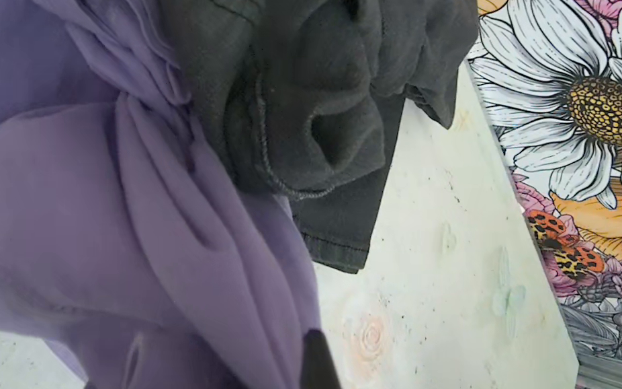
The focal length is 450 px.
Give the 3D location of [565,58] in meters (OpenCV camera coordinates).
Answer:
(0.304, -0.154, 0.530)

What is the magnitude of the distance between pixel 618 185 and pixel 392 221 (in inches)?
14.72

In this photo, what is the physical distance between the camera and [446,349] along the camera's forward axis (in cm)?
54.4

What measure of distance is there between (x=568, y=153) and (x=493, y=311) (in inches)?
8.82

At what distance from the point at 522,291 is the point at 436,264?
0.822 ft

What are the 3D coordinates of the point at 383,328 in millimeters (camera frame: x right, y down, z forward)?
(67, 111, 454)

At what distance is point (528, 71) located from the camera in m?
0.567

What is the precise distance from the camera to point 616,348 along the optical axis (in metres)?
0.888

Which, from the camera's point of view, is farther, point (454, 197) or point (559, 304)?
point (559, 304)

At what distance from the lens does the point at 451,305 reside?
1.807ft

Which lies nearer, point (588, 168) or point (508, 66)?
point (508, 66)

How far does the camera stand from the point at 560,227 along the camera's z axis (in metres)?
0.741

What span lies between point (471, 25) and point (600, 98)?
1.050 feet

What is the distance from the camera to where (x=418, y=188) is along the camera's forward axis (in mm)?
489

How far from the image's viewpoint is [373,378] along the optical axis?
1.464 ft

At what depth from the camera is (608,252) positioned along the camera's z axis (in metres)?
0.725

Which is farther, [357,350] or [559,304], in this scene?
[559,304]

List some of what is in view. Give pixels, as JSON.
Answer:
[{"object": "cloth", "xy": [59, 204]}, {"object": "grey garment", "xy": [297, 49]}]
